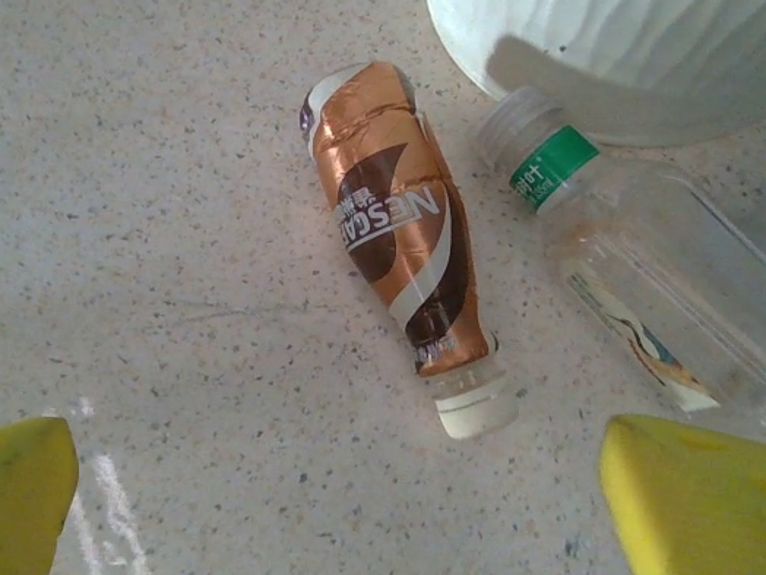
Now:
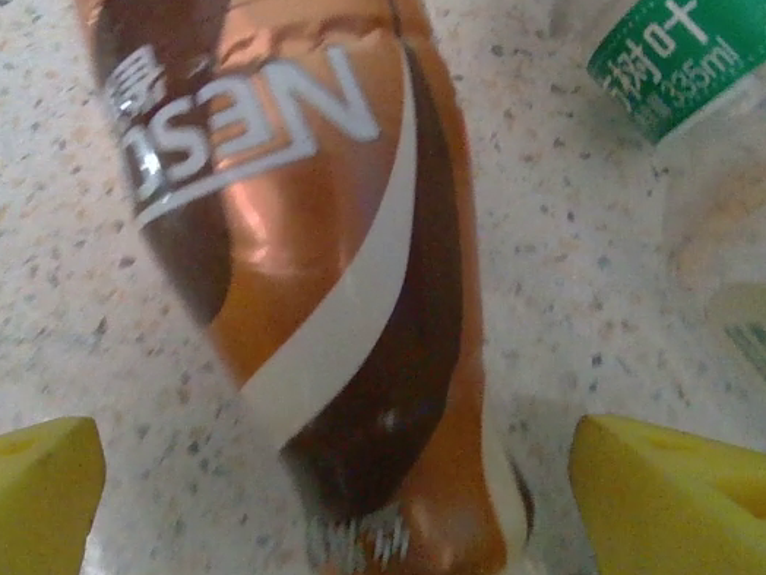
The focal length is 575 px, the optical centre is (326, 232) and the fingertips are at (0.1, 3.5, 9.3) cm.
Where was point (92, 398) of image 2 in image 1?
[305, 333]
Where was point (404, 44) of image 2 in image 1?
[443, 182]
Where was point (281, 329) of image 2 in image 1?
[409, 277]
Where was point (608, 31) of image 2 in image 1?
[514, 171]
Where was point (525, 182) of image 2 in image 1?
[490, 231]
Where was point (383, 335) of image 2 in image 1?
[442, 276]
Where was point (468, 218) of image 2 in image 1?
[467, 240]
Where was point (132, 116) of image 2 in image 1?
[359, 208]
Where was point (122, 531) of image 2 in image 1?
[325, 387]
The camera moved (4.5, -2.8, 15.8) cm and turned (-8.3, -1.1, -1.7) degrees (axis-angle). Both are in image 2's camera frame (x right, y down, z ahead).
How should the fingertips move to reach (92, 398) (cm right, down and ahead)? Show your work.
In image 1: (305, 333)
Lens distortion: small
With the camera's turn undone = (305, 333) rotated by (8.3, 1.1, 1.7) degrees = (315, 248)
Shift in x = 315 - 92 = 223 px
Pixels from centre = 315 - 326 = -11 px
Depth = (focal length * move right - pixels from centre * move ahead) / shift = (575 * 4.5 - (-11) * 15.8) / 223 = (2587.5 - (-173.8)) / 223 = 2761.3 / 223 = 12.4 cm
Right of the camera = (x - centre x) * depth / focal length = (92 - 326) * 12.4 / 575 = -5.0 cm
Down from the camera = (y - centre y) * depth / focal length = (398 - 232) * 12.4 / 575 = 3.6 cm
Offset = (right, down, depth) - fingertips = (-5.0, 3.6, 12.4) - (0.1, 3.5, 9.3) = (-5.1, 0.1, 3.1) cm
Would closing now pinch that exact spot? no
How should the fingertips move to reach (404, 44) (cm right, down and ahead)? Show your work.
In image 1: (443, 182)
Lens distortion: small
With the camera's turn undone = (443, 182) rotated by (8.3, 1.1, 1.7) degrees = (460, 100)
Shift in x = 460 - 404 = 56 px
Pixels from centre = 460 - 326 = 134 px
Depth = (focal length * move right - pixels from centre * move ahead) / shift = (575 * 4.5 - 134 * 15.8) / 56 = (2587.5 - 2117.2) / 56 = 470.3 / 56 = 8.4 cm
Right of the camera = (x - centre x) * depth / focal length = (404 - 326) * 8.4 / 575 = 1.1 cm
Down from the camera = (y - centre y) * depth / focal length = (44 - 232) * 8.4 / 575 = -2.7 cm
Offset = (right, down, depth) - fingertips = (1.1, -2.7, 8.4) - (0.1, 3.5, 9.3) = (1.0, -6.2, -0.9) cm
Would closing now pinch that exact spot? no
